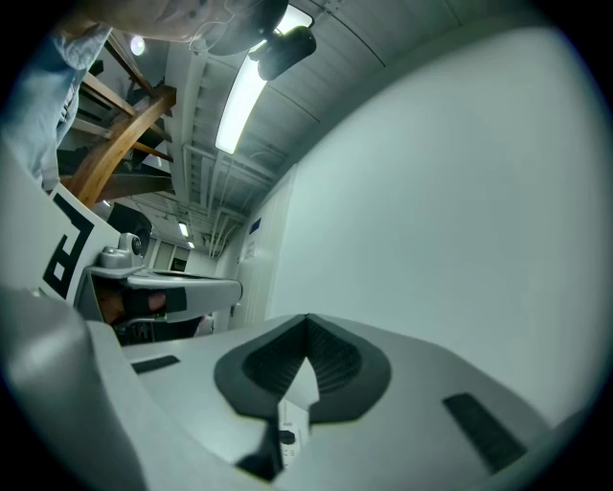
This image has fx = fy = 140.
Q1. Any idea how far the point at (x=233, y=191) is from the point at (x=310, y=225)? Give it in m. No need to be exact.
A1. 1.45 m.

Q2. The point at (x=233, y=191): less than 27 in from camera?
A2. No.

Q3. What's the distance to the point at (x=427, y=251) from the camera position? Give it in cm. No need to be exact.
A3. 25 cm.

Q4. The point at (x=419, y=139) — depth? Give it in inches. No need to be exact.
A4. 12 in.

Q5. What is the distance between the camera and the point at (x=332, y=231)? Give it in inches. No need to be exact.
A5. 20 in.

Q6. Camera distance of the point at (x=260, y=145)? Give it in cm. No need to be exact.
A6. 120 cm.

